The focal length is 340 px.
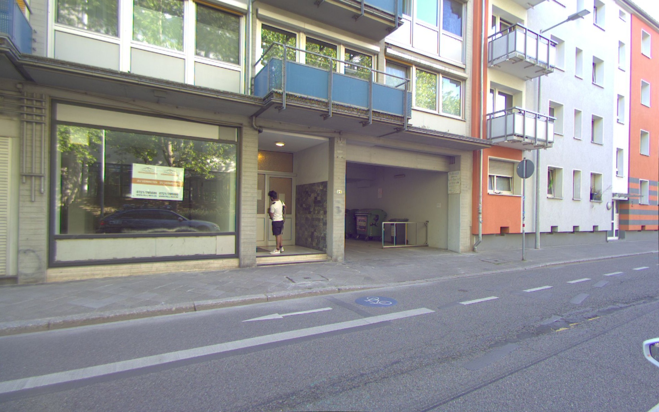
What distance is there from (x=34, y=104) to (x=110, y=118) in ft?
3.77

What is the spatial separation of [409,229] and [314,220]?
19.0 feet

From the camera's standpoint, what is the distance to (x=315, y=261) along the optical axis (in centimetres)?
903

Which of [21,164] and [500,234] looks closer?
[21,164]

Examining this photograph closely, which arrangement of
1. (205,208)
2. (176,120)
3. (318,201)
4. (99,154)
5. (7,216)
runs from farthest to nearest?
(99,154) > (205,208) > (318,201) > (176,120) > (7,216)

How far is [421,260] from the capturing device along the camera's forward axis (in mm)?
9744

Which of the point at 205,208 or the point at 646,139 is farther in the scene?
the point at 646,139

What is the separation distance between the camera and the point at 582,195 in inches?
644

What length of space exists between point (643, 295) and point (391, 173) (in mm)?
10086

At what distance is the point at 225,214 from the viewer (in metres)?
8.84

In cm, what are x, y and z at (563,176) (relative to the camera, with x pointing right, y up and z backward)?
(1058, 139, -1543)

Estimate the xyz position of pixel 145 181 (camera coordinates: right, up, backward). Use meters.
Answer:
(-4.00, 0.56, -7.25)

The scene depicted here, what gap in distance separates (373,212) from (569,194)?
30.4 feet

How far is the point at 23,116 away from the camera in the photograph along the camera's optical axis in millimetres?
6116

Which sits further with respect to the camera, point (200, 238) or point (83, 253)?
point (200, 238)

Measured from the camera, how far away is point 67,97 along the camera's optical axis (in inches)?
256

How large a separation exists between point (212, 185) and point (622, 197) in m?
21.6

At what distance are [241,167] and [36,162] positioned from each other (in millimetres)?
3791

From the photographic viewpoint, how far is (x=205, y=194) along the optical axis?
1180 cm

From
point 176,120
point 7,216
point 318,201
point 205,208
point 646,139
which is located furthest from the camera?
point 646,139

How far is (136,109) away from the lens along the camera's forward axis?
7079mm

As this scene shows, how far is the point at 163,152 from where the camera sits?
10.0 m

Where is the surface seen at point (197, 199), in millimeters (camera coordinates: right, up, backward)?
(-5333, 332, -13359)
